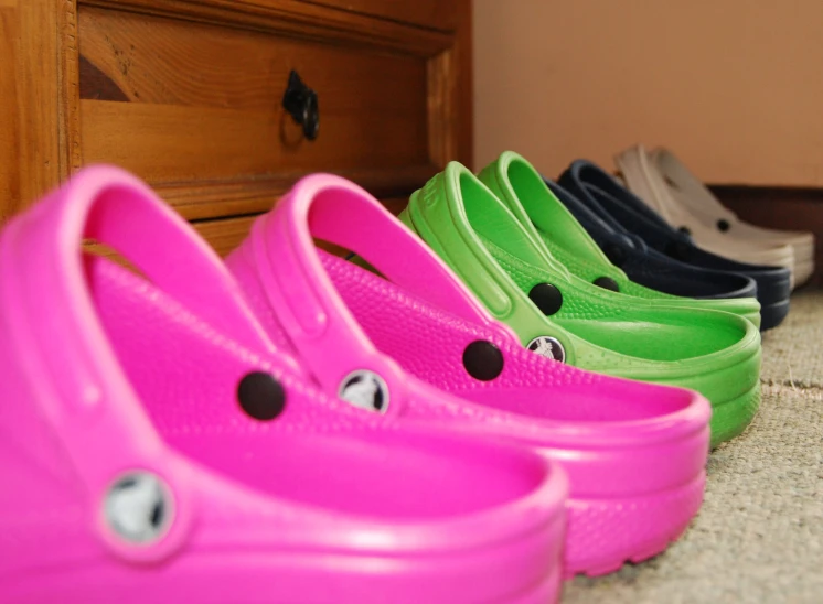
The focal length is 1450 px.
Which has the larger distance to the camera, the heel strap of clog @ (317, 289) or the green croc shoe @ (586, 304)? The green croc shoe.
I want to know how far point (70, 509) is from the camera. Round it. 45 cm.
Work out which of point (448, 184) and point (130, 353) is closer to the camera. Point (130, 353).
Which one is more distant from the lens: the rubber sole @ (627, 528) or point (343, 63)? Point (343, 63).
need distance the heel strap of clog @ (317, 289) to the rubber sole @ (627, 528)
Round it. 14 cm.
